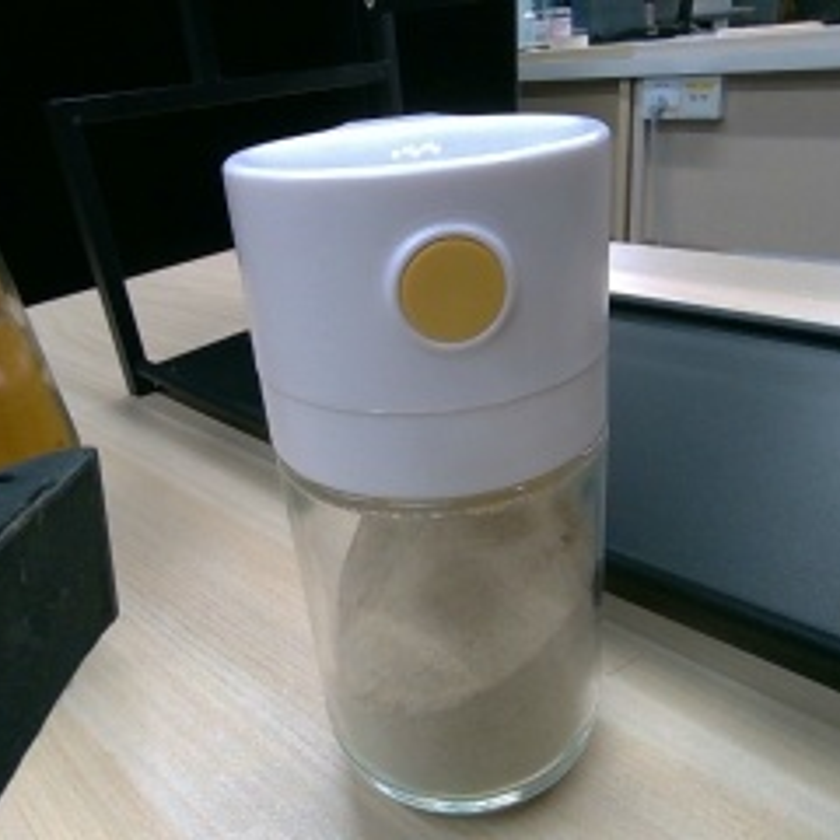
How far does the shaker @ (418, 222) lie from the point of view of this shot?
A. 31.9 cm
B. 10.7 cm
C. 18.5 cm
B

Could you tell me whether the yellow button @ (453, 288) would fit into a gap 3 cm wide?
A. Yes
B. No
A

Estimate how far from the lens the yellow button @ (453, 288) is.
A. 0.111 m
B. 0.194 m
A

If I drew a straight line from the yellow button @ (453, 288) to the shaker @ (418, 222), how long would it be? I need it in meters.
0.011 m

